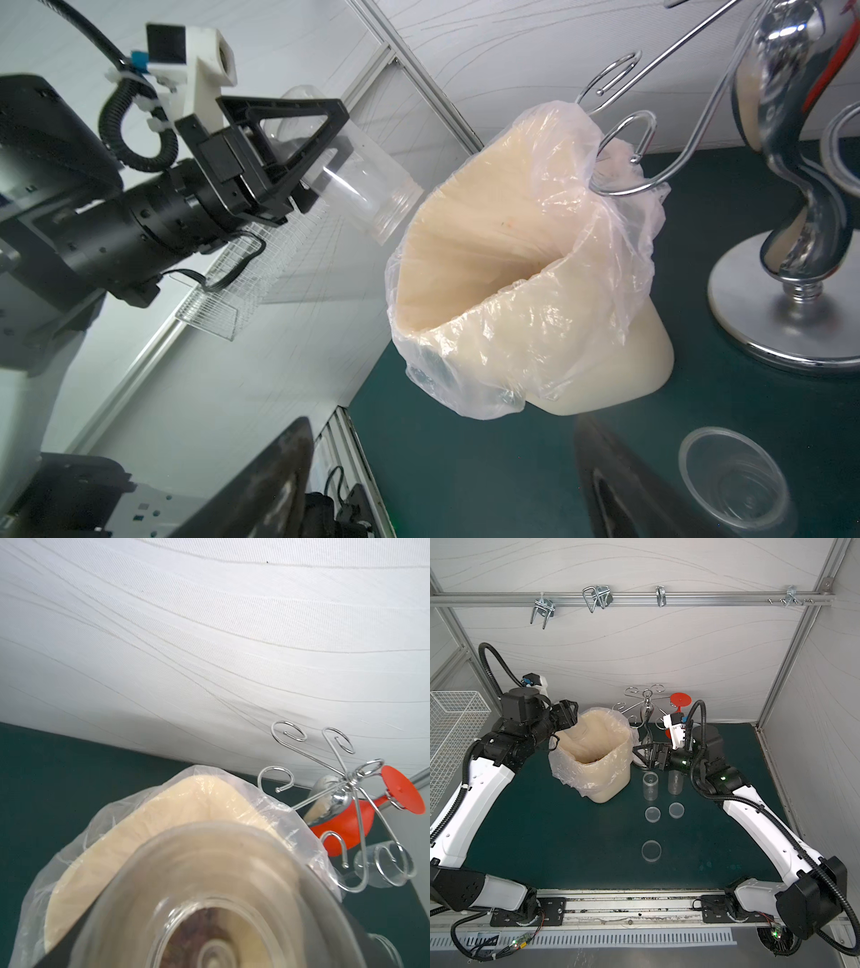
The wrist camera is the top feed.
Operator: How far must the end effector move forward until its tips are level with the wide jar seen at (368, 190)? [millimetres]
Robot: Along the gripper's pointing direction, the wide jar seen at (368, 190) lies ahead of the fingertips by 191mm.
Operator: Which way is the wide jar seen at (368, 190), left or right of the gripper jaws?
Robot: In the photo, the wide jar seen at (368, 190) is found to the left of the gripper.
